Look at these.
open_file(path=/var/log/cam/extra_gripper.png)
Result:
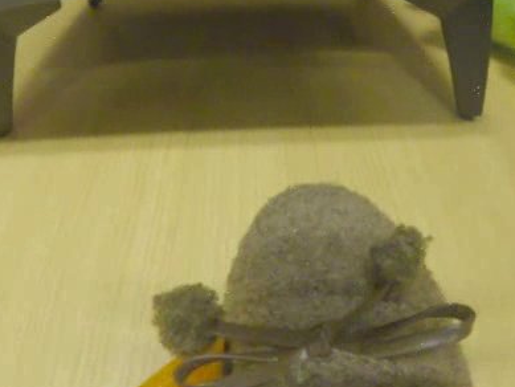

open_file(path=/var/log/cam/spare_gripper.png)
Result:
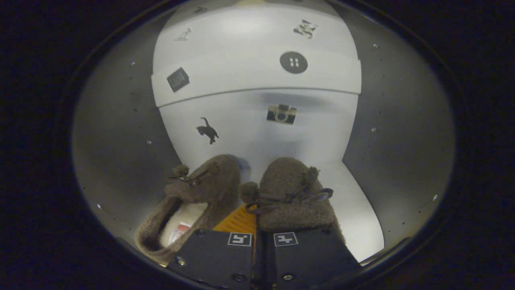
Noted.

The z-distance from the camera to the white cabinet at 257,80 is 360 mm.
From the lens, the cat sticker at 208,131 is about 471 mm away.
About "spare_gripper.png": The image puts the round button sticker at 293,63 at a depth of 321 mm.
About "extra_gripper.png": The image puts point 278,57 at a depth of 362 mm.
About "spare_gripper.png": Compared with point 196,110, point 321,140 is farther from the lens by 90 mm.
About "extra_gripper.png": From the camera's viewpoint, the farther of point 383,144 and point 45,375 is point 383,144.
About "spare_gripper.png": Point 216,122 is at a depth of 450 mm.
